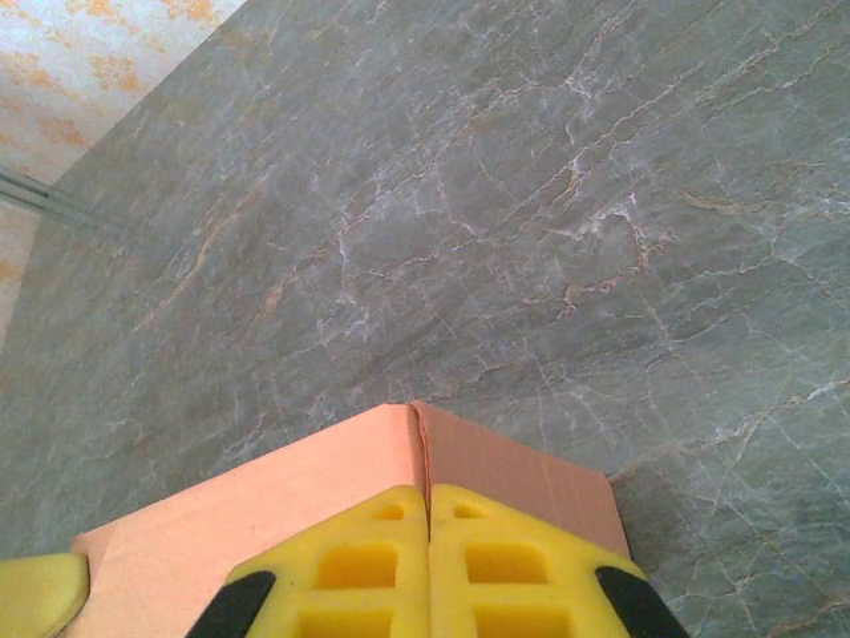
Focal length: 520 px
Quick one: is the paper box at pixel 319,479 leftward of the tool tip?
yes

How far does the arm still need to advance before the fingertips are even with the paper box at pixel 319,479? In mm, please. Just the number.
17

